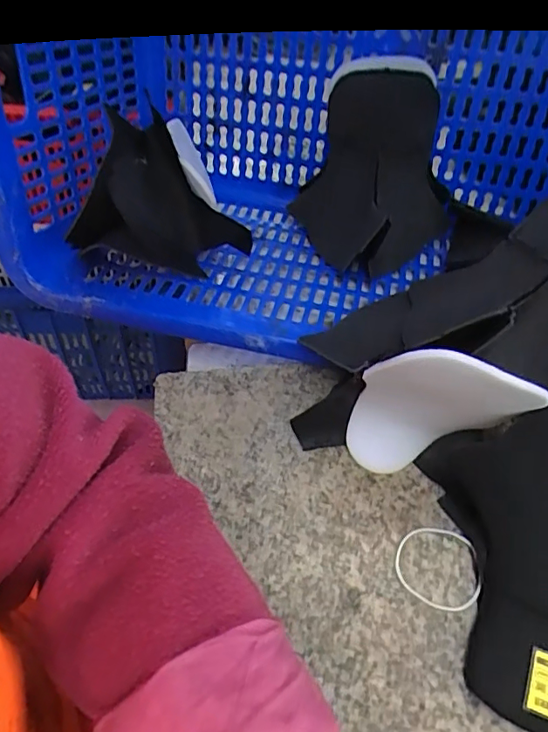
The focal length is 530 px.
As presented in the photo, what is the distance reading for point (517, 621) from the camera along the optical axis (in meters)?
0.301

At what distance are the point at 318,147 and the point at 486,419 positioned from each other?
335 millimetres

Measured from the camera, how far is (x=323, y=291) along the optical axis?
0.500 meters

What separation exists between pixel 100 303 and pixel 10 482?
246 millimetres

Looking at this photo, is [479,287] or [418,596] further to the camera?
[479,287]

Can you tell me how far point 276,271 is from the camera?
52.2cm

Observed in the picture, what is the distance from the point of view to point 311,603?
0.324 m

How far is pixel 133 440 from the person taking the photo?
0.277 meters

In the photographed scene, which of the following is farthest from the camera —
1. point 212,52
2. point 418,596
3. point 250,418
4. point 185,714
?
point 212,52

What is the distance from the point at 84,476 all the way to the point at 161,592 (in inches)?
2.51

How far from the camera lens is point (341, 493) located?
36.8 cm

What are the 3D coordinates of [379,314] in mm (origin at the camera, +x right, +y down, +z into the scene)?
(88, -44, 446)

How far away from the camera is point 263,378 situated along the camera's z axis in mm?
432

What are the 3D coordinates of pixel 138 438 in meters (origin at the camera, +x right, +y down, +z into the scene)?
(-0.072, 0.038, 0.281)

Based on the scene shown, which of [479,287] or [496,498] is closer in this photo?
[496,498]

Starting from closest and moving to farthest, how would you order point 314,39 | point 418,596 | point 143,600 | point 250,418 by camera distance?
point 143,600 < point 418,596 < point 250,418 < point 314,39

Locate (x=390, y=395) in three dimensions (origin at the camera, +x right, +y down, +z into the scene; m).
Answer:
(0.077, 0.019, 0.353)

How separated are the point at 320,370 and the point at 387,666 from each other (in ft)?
0.704

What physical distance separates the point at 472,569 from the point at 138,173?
393 mm

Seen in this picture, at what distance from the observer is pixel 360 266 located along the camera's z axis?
1.671 feet

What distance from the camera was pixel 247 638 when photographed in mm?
226

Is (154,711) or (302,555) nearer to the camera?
(154,711)
